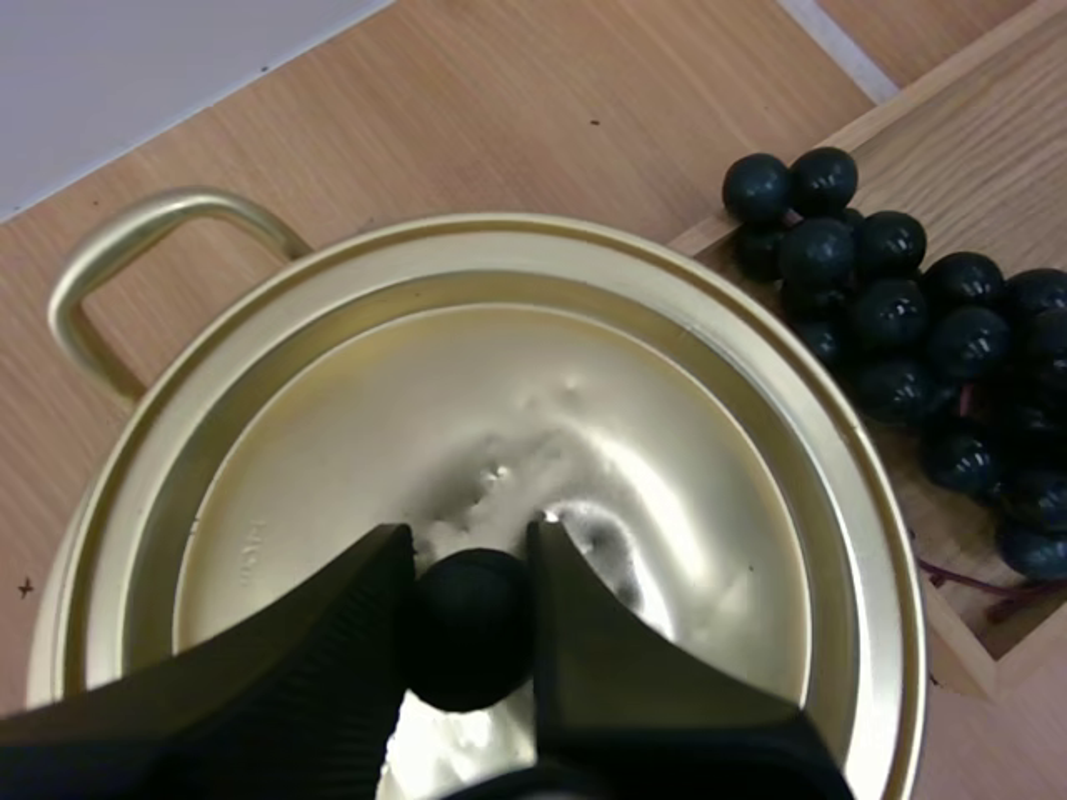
Q: The grapes — depth? Measure in millimeters. No need to be exact.
A: 176mm.
Q: How wide do my fingers need to spread to hold one of the grapes? Measure in millimeters. No need to be exact.
A: 21mm.
